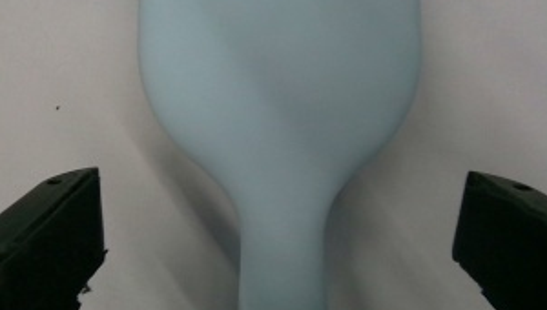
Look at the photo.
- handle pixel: x=281, y=301
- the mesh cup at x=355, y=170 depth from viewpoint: no mesh cup in view
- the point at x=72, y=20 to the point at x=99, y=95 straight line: 1.2 inches
